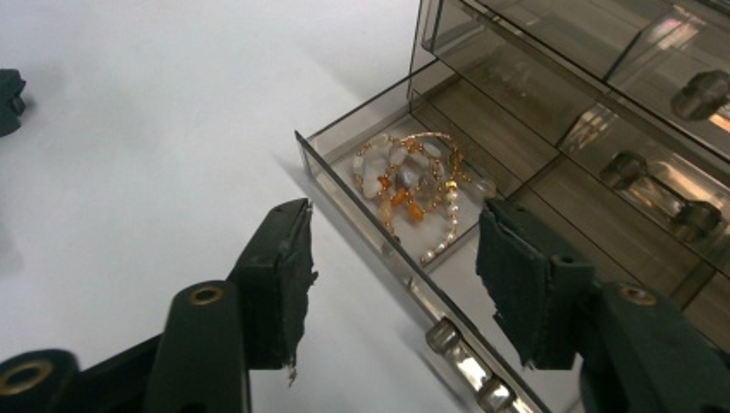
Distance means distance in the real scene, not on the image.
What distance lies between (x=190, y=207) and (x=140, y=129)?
61 mm

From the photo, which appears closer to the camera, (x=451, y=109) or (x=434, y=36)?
(x=434, y=36)

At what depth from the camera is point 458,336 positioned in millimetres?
133

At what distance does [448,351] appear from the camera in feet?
0.45

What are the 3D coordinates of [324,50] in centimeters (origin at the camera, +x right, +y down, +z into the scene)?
(-2.5, -9.7, 23.4)

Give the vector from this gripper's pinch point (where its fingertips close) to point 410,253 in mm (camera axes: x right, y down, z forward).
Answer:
(12, 15, 54)

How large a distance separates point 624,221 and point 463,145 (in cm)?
8.3

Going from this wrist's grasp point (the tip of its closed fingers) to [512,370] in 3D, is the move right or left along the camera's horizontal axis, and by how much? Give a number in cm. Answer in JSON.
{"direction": "right", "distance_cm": 3.7}

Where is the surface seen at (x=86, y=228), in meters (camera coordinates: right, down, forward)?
(-0.130, 0.010, 0.174)

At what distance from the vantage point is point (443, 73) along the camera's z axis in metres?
0.20

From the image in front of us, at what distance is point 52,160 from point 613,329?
0.24m

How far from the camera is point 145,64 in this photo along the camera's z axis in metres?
0.23

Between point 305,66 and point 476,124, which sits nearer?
point 476,124

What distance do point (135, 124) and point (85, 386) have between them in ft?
0.61

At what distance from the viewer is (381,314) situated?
157mm

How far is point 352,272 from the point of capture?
0.17 meters

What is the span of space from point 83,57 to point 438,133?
0.725 feet

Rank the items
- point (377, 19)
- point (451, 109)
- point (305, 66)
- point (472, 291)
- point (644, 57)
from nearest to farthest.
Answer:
point (644, 57) → point (472, 291) → point (451, 109) → point (305, 66) → point (377, 19)

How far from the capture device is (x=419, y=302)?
158 millimetres

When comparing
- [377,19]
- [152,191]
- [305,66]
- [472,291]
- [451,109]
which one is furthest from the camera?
[377,19]

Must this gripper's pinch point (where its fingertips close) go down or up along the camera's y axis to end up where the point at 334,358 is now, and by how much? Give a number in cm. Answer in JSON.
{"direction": "down", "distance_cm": 5.4}

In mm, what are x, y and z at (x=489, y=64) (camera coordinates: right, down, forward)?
(52, -59, 155)

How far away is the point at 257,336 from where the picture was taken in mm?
72

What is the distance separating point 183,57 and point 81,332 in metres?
0.16

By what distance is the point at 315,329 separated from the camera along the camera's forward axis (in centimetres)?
15.4

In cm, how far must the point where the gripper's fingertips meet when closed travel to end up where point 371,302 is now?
5.8

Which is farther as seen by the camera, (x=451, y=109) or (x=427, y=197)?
(x=451, y=109)
